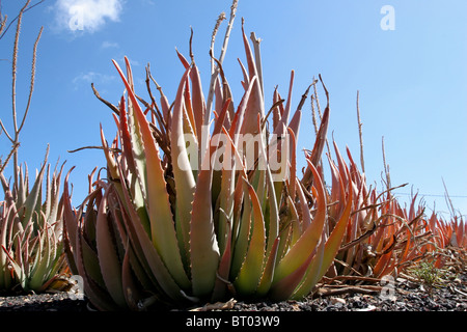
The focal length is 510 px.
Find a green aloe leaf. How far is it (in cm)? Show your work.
Location: (158, 198)
Opposite edges: (114, 61), (183, 287)
Size in pixels = sqrt((183 - 114)^2 + (287 - 61)^2) = 236 px
Physical size ≈ 55.1 cm
Distance = focal length * physical size / size in pixels = 510 * 55.1 / 236 = 119.1 cm
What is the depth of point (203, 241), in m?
1.154
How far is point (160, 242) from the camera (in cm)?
119.7
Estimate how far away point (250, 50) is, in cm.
141.9
